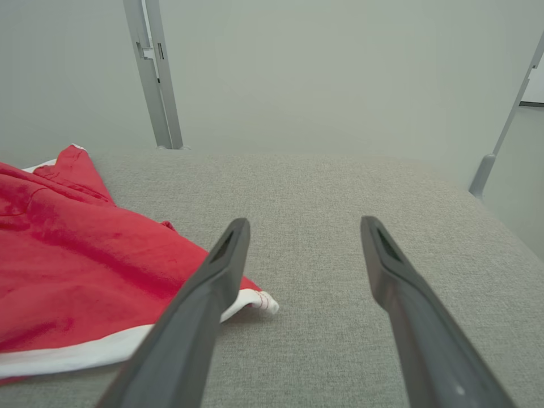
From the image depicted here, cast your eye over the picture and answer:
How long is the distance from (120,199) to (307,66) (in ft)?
1.879

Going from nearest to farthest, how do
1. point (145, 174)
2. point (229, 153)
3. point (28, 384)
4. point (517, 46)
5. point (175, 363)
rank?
1. point (175, 363)
2. point (28, 384)
3. point (145, 174)
4. point (229, 153)
5. point (517, 46)

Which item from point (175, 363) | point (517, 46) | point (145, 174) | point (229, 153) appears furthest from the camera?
point (517, 46)

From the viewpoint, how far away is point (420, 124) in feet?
2.558

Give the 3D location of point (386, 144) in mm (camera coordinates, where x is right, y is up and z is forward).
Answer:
(344, 177, 815)

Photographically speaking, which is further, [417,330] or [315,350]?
[315,350]

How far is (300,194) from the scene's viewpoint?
35.1 centimetres

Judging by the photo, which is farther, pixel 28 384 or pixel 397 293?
pixel 28 384

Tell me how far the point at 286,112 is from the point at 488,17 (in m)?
0.553

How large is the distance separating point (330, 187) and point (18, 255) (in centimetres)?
32.0

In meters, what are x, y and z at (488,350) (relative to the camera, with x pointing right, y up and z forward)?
(0.160, -0.109, 0.190)

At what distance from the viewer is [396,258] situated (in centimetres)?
8.4

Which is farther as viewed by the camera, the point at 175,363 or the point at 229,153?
the point at 229,153

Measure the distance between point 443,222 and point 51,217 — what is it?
15.70 inches

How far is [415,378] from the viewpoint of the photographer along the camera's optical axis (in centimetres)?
6.0

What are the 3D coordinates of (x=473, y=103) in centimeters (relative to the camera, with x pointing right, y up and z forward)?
(57.1, 28.6, 74.2)

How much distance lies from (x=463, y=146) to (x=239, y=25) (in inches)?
28.49

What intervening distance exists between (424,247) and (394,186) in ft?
0.413

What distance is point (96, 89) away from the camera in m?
0.752

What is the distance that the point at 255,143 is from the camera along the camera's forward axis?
82.1 cm

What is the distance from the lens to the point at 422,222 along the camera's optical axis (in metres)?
0.310

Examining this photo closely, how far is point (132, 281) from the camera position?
0.746ft

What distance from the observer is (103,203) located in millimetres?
294
